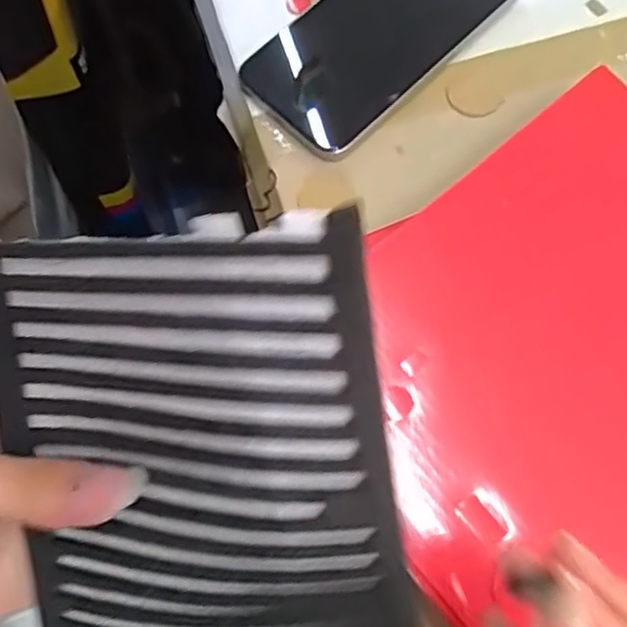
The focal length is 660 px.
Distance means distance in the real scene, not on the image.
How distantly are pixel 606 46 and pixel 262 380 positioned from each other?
0.976 ft

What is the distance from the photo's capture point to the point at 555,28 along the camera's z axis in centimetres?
35.4

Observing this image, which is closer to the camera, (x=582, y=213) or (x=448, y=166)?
(x=582, y=213)

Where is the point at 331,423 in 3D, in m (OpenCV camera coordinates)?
(0.005, 0.027, 0.165)

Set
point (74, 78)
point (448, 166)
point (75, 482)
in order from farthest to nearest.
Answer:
point (74, 78)
point (448, 166)
point (75, 482)

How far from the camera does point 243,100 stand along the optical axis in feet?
1.15

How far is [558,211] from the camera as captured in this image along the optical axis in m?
0.29

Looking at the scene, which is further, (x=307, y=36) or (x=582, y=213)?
(x=307, y=36)

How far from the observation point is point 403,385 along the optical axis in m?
0.27

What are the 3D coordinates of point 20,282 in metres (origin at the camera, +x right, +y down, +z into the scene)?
(-0.084, -0.009, 0.195)

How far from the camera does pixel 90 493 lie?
0.19 m

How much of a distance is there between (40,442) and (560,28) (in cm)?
33.1

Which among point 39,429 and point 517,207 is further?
point 517,207

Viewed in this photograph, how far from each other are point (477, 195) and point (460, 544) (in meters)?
0.15

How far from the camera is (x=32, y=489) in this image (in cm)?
19.1

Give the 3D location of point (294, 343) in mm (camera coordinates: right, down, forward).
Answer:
(-4, 7, 159)

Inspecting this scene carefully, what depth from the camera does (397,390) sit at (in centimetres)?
26.5

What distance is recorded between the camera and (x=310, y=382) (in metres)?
0.16

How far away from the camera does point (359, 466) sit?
0.17 m

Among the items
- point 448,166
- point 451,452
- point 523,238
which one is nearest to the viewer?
point 451,452

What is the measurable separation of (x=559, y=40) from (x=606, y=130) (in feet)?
0.26

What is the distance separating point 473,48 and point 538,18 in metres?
0.04

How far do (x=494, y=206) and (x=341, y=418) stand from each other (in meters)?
0.16
